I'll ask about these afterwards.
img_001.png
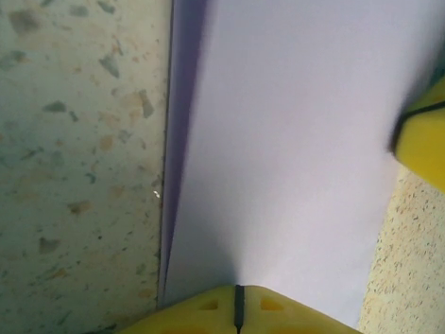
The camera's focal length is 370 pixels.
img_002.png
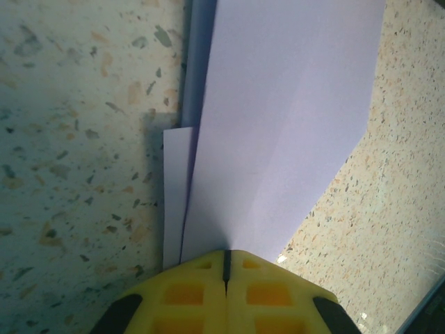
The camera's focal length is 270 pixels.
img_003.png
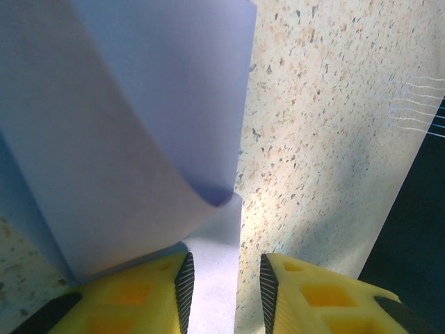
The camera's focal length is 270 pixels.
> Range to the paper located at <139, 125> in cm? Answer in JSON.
{"answer_cm": 6.5}
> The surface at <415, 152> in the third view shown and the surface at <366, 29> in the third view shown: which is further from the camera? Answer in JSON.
{"answer": "surface at <415, 152> in the third view shown"}
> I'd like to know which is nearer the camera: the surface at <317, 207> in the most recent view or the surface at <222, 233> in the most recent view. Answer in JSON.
{"answer": "surface at <222, 233> in the most recent view"}
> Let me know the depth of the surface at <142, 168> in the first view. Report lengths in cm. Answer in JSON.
{"answer_cm": 6.6}
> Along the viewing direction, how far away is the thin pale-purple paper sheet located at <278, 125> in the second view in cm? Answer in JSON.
{"answer_cm": 9.0}
